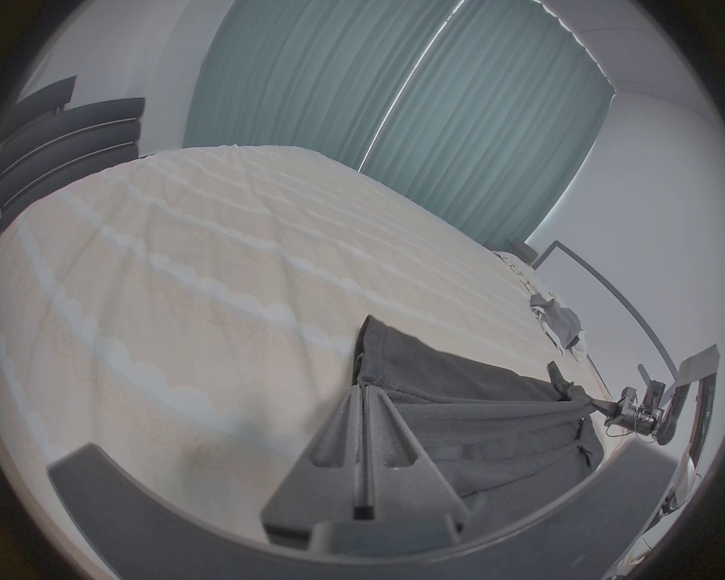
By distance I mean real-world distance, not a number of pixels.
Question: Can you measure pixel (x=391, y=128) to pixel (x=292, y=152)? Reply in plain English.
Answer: roughly 85.8 cm

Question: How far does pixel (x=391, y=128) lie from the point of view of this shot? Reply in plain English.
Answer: I'd say 111.7 cm.

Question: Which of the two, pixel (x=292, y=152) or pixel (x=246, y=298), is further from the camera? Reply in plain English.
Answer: Pixel (x=292, y=152) is the more distant one.

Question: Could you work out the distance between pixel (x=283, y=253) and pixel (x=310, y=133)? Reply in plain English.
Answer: About 150.5 cm apart.

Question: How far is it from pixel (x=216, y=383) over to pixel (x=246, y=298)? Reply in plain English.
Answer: Just about 6.7 cm.

